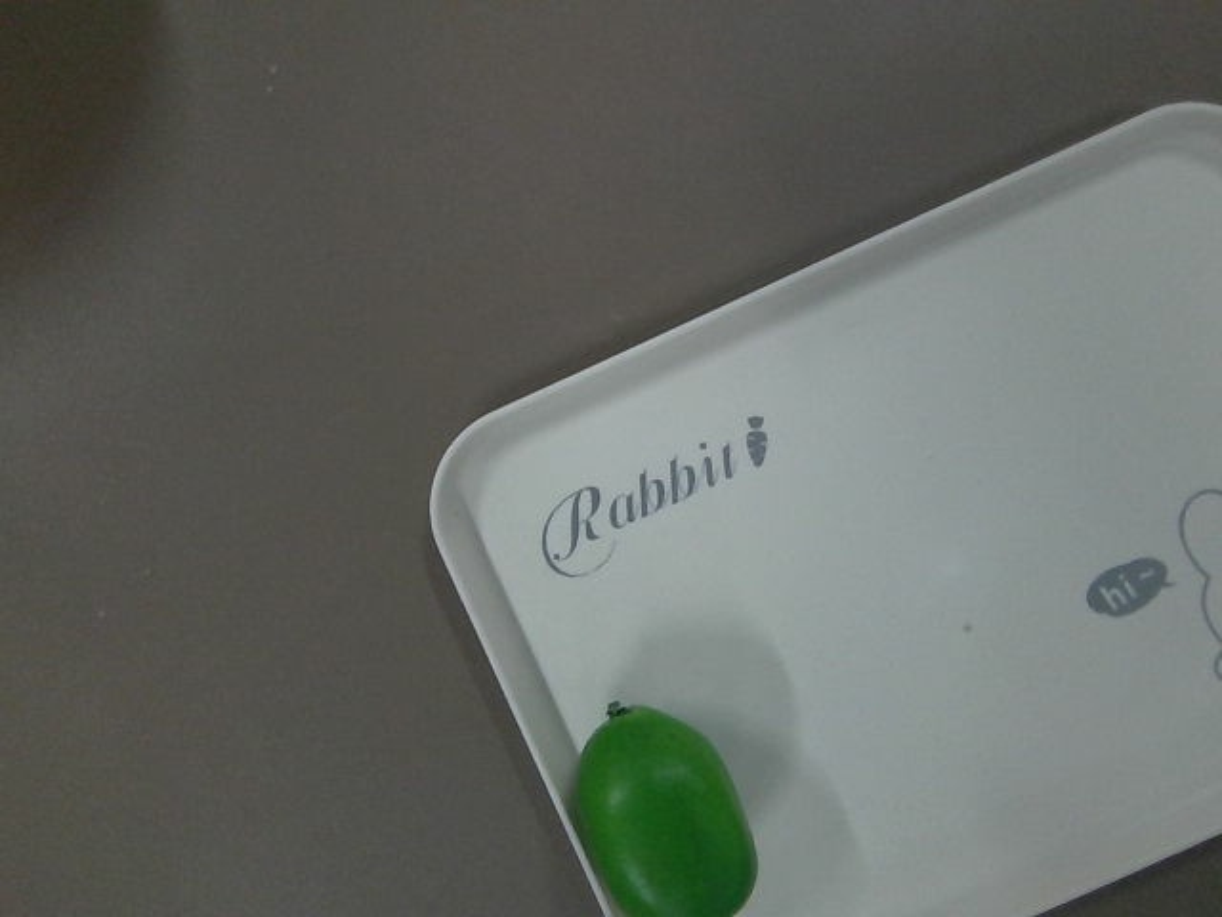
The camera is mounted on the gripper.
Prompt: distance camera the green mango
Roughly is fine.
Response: I'd say 257 millimetres.

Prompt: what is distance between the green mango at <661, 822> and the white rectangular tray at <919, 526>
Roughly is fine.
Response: Somewhere around 129 millimetres.

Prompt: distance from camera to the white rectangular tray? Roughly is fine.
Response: Estimated at 299 millimetres.

